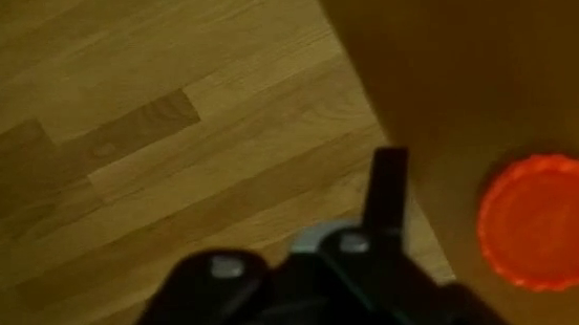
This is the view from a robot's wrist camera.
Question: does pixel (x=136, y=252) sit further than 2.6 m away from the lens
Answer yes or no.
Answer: No

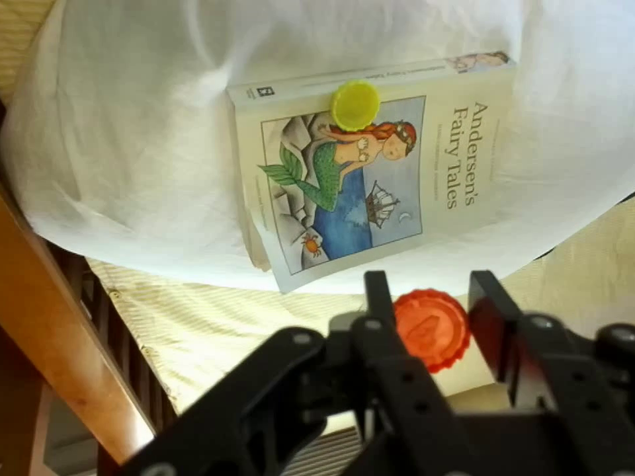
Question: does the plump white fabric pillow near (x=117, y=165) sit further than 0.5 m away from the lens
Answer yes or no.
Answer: No

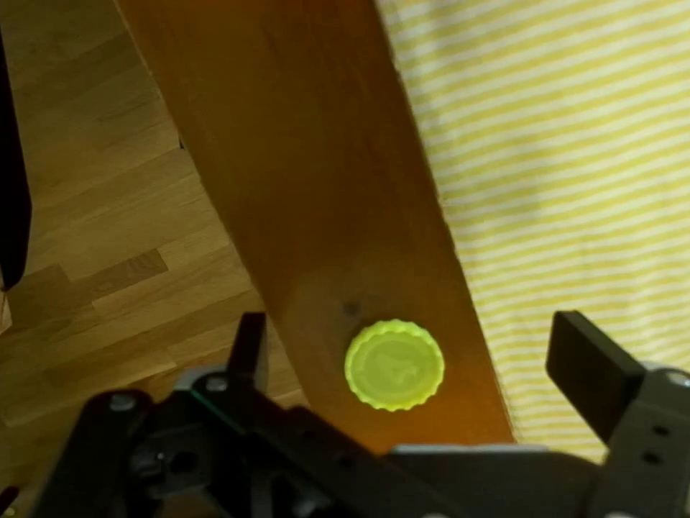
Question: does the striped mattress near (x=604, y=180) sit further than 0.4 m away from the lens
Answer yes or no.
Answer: No

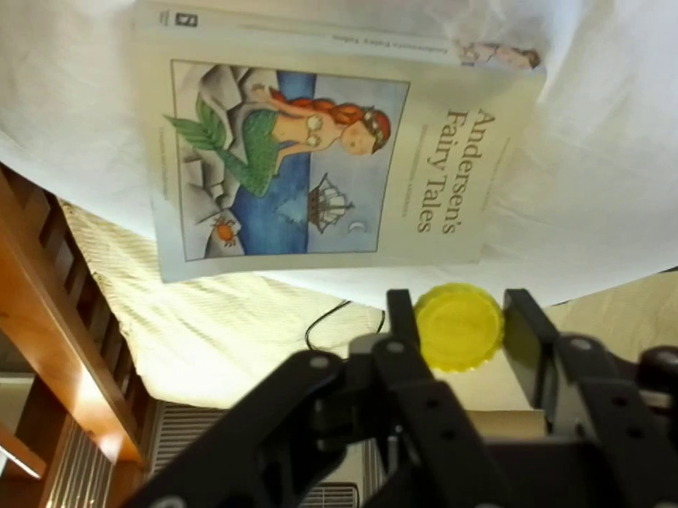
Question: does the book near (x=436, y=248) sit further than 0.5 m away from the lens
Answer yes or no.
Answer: No

